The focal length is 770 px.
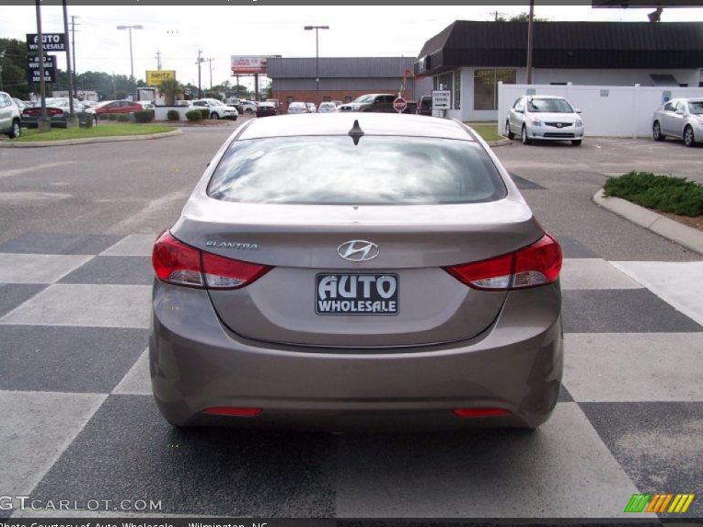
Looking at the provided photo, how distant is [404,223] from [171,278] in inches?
41.6

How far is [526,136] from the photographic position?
25.1m

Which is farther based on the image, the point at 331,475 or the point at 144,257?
the point at 144,257

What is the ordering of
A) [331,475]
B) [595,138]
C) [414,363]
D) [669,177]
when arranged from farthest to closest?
[595,138]
[669,177]
[331,475]
[414,363]

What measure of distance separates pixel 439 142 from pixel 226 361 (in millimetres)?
1848

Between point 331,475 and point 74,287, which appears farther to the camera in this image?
point 74,287

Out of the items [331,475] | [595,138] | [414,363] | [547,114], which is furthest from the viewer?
[595,138]

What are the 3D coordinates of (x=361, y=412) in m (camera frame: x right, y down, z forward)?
(0.04, 0.62, 3.22)

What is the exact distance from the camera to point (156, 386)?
350 cm

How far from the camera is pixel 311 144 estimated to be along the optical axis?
4.26 metres

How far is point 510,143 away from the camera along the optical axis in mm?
25472

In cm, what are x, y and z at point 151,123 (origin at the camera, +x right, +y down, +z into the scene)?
(-1195, -835, 4607)

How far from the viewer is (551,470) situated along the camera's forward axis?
12.5ft

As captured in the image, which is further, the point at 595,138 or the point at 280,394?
the point at 595,138

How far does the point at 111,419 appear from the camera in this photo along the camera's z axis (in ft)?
14.2

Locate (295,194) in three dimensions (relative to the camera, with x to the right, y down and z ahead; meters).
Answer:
(-0.27, -0.34, 3.75)

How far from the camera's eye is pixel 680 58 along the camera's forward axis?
4281 centimetres

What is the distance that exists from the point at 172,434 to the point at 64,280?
12.1 feet

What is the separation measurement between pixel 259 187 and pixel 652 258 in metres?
5.73

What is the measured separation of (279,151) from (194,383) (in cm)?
147

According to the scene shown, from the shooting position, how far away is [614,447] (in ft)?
13.3

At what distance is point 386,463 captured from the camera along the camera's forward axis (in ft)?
12.7

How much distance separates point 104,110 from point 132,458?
52121 millimetres
